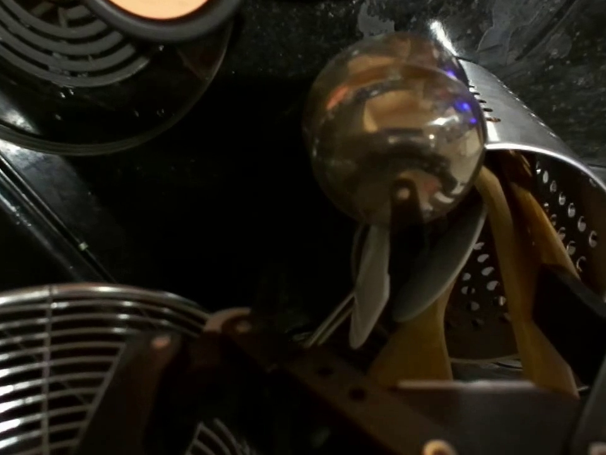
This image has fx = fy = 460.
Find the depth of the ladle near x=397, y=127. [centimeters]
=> 13.2 cm.
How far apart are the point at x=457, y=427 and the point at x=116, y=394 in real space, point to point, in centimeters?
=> 6.5 cm.
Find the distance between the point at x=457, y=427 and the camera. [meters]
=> 0.083 m.
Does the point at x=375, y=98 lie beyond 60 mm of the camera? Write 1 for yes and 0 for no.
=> 1
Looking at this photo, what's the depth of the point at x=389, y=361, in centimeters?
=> 21.5 cm.
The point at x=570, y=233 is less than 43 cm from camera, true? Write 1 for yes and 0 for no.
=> 1
